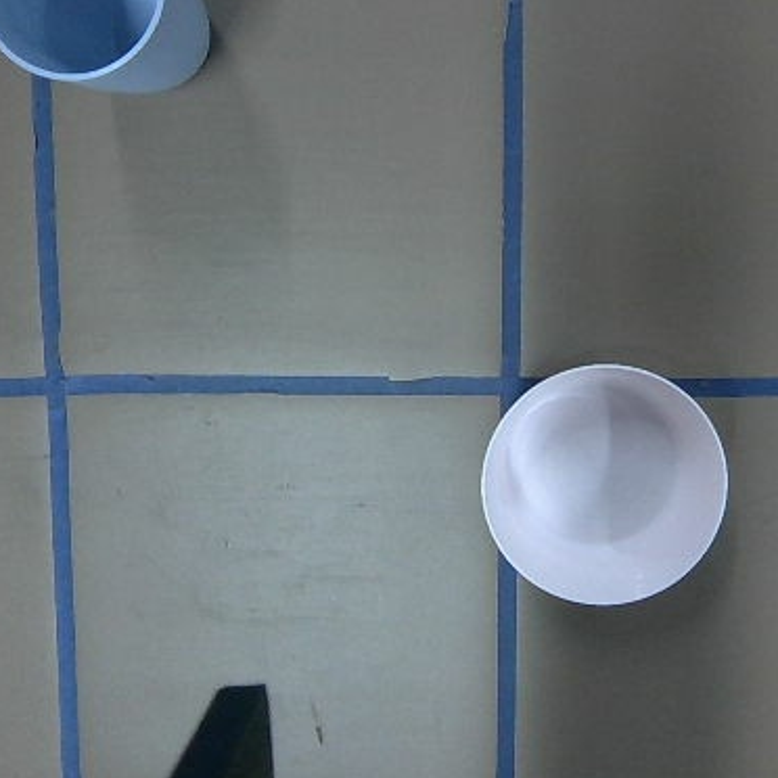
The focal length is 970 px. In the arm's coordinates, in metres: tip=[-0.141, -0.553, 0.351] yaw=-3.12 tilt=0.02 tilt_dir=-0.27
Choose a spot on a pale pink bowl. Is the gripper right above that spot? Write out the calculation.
Pale pink bowl: pixel (607, 484)
Going straight down, the gripper lands at: (519, 399)
Offset right in the picture ≈ 0.047 m
Offset up in the picture ≈ -0.048 m
Picture right, in the arm's axes = (cos(yaw), sin(yaw)) = (cos(-3.12), sin(-3.12)) = (-1.000, -0.022)
Picture up, in the arm's axes = (-sin(yaw), cos(yaw)) = (0.022, -1.000)
Move = offset right · picture right + offset up · picture up = 0.047 · (-1.000, -0.022) + (-0.048) · (0.022, -1.000) = (-0.048, 0.047) m
Goal = tip + move = (-0.141, -0.553) + (-0.048, 0.047) = (-0.189, -0.506) m
Length of the move = √((-0.048)² + 0.047²) = 0.067 m
Lined up (within 0.02 m)? 0.067 ≥ 0.02, so no
